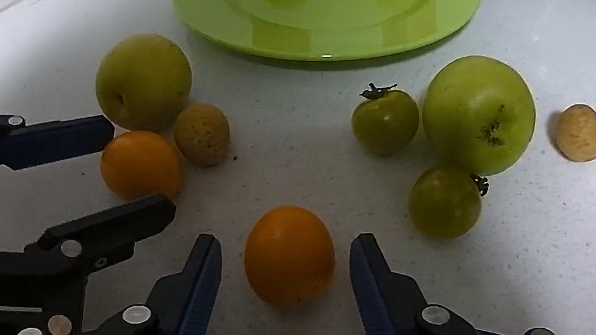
For grasp planning purposes, which is wider in reality, the small orange located at (288, 260) or the green apple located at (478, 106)? the green apple
left or right: which way must the green apple shift to be centred horizontally in the frame? left
From the camera's view, compared with the green plate located at (332, 7), is the green apple right or left? right
